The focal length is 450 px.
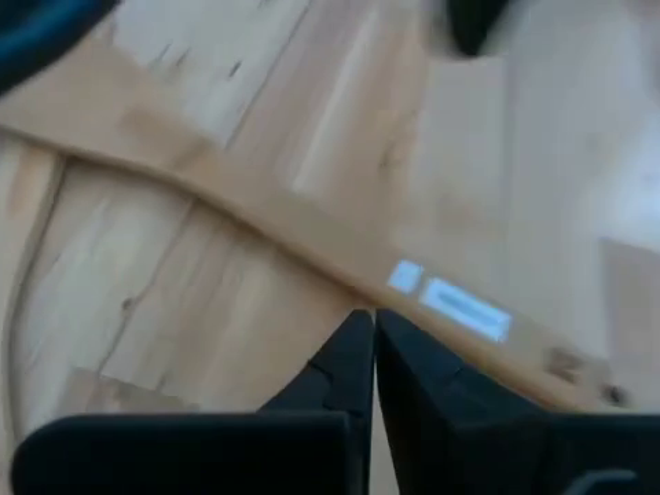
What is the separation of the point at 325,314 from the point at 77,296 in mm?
81

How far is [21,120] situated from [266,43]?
0.12 metres

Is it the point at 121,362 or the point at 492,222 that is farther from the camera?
the point at 492,222

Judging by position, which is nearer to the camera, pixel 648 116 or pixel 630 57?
pixel 648 116

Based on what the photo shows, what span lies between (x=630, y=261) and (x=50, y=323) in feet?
0.72

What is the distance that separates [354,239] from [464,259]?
45 millimetres

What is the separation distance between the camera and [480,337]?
0.14 m

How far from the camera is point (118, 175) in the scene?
0.569 feet

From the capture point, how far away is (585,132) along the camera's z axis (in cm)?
22.9

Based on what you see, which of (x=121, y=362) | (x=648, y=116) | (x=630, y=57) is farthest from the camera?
(x=630, y=57)

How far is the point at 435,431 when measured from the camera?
0.06 m

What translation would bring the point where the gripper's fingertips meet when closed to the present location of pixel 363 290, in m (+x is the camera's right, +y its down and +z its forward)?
(0.000, -0.005, 0.043)

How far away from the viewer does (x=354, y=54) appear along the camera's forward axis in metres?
0.24

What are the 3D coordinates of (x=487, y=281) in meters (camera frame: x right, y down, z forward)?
(0.060, 0.013, 0.169)

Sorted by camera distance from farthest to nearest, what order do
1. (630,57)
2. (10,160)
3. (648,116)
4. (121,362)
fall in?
(630,57) > (648,116) > (10,160) > (121,362)

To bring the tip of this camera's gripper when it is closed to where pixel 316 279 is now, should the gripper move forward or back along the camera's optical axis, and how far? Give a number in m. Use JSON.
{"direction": "forward", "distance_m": 0.050}

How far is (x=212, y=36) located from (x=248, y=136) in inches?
3.00

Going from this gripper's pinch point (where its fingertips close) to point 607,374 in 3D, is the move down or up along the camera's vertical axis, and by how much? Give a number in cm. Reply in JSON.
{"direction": "down", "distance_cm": 2.4}

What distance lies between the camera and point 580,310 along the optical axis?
167mm

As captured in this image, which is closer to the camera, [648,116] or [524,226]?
[524,226]

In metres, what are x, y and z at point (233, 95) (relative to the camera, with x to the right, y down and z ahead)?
(-0.045, -0.071, 0.208)

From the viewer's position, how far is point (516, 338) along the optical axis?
0.484 feet

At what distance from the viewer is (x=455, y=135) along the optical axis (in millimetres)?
213

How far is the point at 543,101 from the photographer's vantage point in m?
0.24

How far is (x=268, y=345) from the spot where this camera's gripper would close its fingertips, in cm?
4.8

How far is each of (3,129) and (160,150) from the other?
0.208 feet

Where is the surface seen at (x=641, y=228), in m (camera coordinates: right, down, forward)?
(0.139, -0.008, 0.195)
